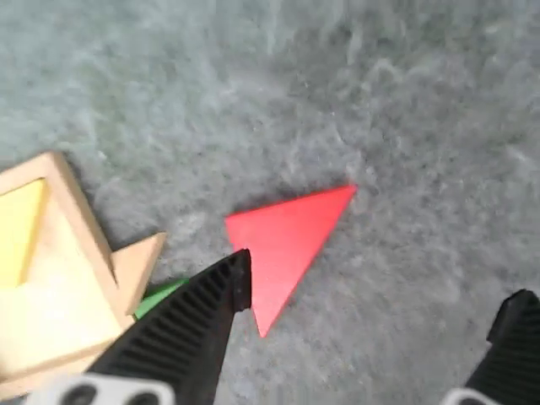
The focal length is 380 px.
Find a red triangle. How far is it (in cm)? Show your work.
Pixel: (288, 240)
Edge pixels: (233, 213), (311, 262)
Span in the image = √((311 − 233)² + (262 − 213)²) = 92 px
Real span ≈ 4.7 cm
Distance from the camera = focal length × real span ÷ span in the image = 380 × 4.7 ÷ 92 = 19.4 cm
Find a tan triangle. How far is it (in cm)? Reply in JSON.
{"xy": [136, 266], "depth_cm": 20.5}
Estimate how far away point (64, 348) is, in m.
0.23
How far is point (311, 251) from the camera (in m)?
0.19
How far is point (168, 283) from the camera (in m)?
0.21
